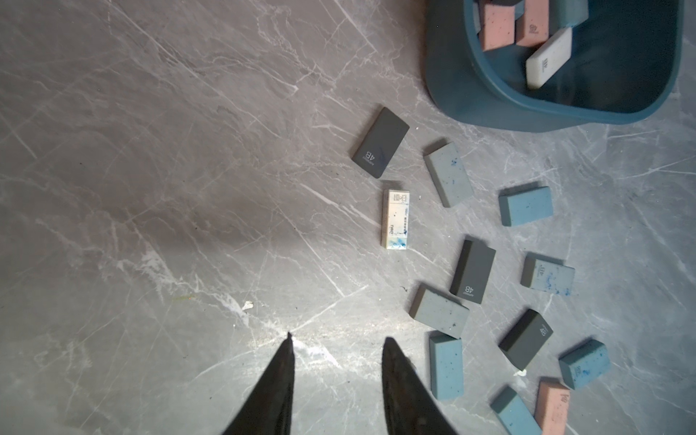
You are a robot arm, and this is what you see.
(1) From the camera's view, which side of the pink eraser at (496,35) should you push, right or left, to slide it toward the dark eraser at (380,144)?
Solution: right
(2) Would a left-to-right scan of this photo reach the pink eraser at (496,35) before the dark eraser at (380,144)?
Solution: no
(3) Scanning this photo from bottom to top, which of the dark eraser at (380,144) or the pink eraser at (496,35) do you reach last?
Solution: the pink eraser
